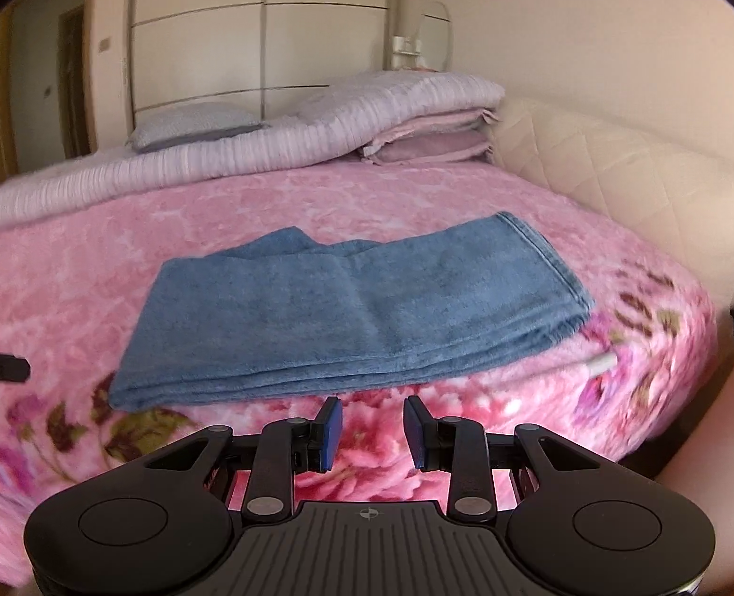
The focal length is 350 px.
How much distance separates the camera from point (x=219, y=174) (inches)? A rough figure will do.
34
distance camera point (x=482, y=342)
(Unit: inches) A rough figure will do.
13
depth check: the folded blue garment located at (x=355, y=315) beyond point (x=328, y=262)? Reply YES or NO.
NO
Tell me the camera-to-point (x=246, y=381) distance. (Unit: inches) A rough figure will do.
11
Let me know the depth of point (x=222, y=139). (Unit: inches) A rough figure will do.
35
